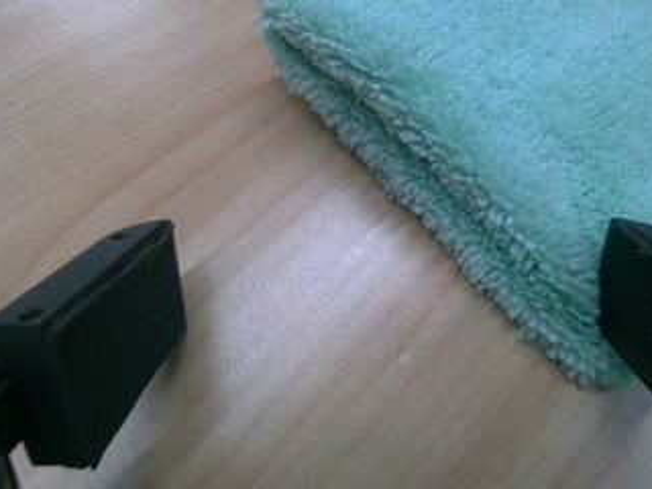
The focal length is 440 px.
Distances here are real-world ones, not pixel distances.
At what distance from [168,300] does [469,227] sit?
61 mm

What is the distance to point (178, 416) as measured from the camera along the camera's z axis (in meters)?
0.091

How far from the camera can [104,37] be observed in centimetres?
13.3

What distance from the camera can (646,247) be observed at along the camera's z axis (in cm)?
7.1

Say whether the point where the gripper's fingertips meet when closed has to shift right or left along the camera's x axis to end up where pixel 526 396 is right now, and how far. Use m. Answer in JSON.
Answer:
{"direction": "right", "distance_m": 0.024}

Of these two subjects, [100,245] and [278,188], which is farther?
[278,188]

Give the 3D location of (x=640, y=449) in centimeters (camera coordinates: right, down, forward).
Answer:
(6.5, 4.2, 8.6)

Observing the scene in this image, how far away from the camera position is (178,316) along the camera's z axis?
9.2cm

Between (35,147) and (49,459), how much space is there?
0.085m

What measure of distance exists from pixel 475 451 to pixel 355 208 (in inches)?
2.36

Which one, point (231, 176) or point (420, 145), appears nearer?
point (420, 145)

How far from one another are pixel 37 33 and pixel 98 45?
19 mm

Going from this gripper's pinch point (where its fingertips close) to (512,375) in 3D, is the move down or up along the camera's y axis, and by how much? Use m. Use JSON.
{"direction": "down", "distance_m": 0.022}

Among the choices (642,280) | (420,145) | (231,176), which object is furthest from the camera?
(231,176)

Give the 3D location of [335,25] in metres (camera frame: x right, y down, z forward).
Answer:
(0.002, -0.047, 0.095)

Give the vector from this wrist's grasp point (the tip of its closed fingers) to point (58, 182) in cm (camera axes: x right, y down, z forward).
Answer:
(-8.5, -2.2, 0.2)

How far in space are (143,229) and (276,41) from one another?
0.056m

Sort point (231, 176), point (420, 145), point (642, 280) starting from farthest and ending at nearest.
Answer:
1. point (231, 176)
2. point (420, 145)
3. point (642, 280)

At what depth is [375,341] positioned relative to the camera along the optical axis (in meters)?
0.096

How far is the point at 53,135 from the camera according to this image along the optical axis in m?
0.119

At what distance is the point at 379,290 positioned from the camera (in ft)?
0.330

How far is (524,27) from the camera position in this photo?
0.332ft

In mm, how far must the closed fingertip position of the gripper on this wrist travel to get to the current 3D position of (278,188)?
37

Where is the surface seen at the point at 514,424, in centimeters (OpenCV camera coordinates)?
(3.9, 3.7, 8.8)

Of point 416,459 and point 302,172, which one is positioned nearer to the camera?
point 416,459

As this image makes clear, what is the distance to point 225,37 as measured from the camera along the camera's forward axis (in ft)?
0.437

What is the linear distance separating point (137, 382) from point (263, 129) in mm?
71
